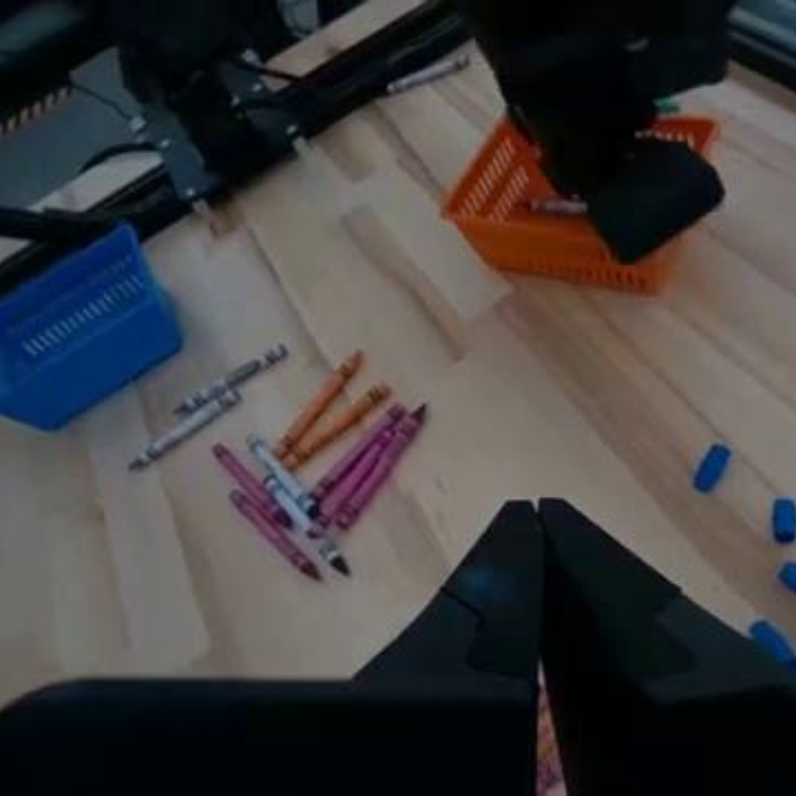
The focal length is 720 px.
How far left/right must the TCP travel to sit in line with the magenta crayon at [396, 412]?
left by 0.053 metres
Is the orange basket at [529, 242] less than 0.81 metres from the gripper's fingertips? Reply YES or NO.
YES
How far ahead of the fingertips, along the gripper's axis, is the magenta crayon at [396, 412]?
~0.326 metres
